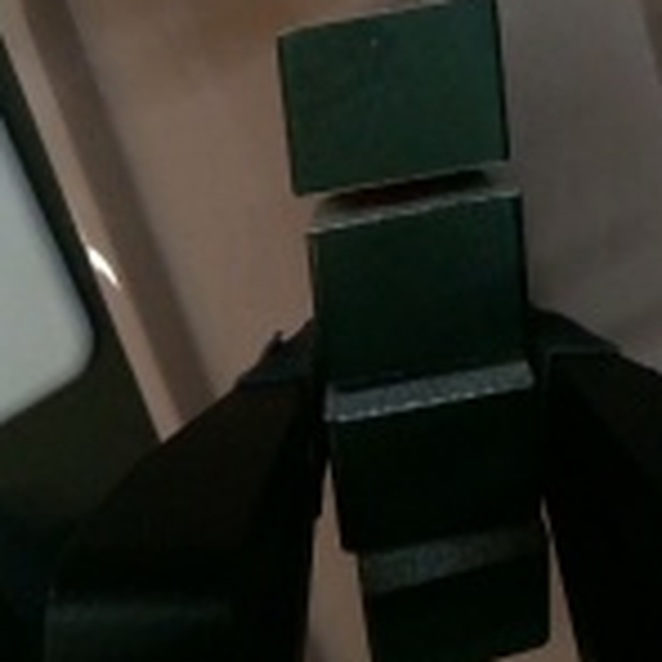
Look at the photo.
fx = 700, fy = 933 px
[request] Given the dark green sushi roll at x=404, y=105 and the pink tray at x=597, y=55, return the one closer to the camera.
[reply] the dark green sushi roll
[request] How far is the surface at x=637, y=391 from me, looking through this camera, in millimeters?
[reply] ~98 mm
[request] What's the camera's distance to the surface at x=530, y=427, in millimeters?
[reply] ~106 mm
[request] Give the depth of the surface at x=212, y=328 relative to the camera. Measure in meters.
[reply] ~0.191 m
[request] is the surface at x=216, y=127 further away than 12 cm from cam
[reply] yes
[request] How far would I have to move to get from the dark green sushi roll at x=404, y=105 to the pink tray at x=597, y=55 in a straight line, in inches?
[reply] ~3.7 in
